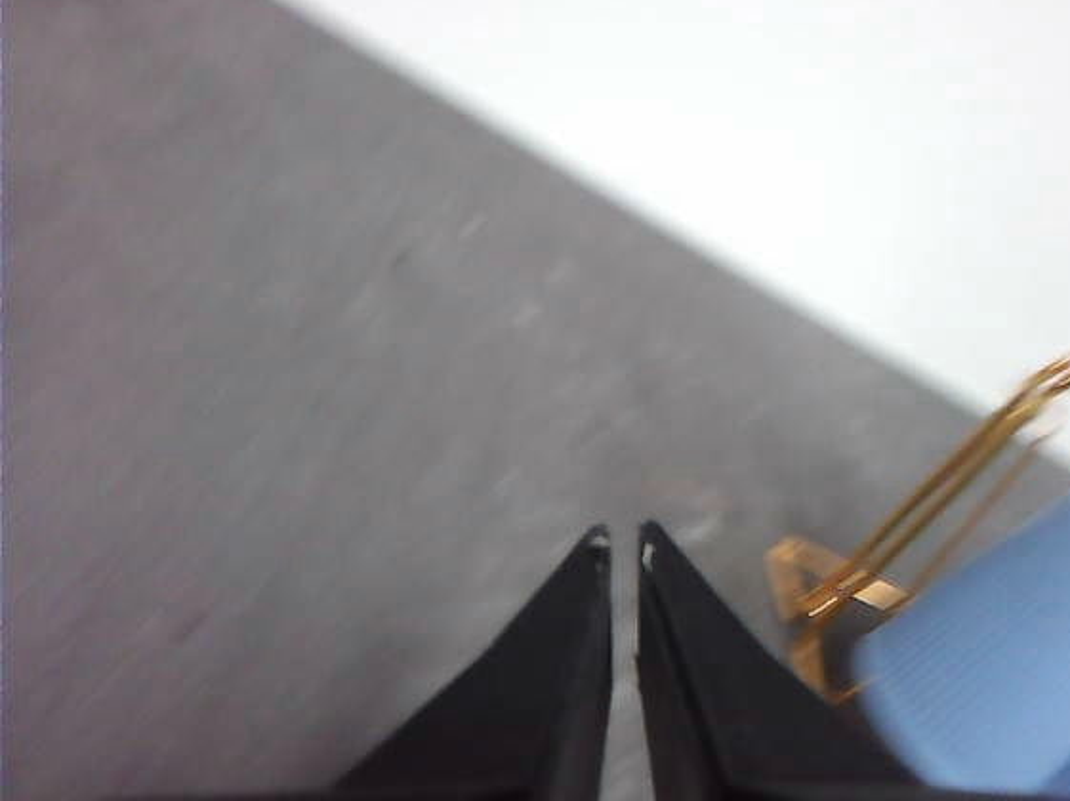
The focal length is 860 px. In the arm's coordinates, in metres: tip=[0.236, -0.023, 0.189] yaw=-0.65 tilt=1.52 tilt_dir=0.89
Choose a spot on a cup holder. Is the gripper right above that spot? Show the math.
Cup holder: pixel (956, 477)
Where the gripper would land: below the picture
Error right in the picture ≈ 0.182 m
Error up in the picture ≈ 0.214 m
Picture right, in the arm's axes = (cos(yaw), sin(yaw)) = (cos(-0.65), sin(-0.65)) = (0.796, -0.605)
Picture up, in the arm's axes = (-sin(yaw), cos(yaw)) = (0.605, 0.796)
Move = error right × picture right + error up × picture up = 0.182 × (0.796, -0.605) + 0.214 × (0.605, 0.796) = (0.274, 0.060) m
New position = tip + move = (0.236, -0.023) + (0.274, 0.060) = (0.510, 0.037) m
Distance to move = √(0.274² + 0.060²) = 0.280 m
Lined up (within 0.02 m)? 0.280 ≥ 0.02, so no
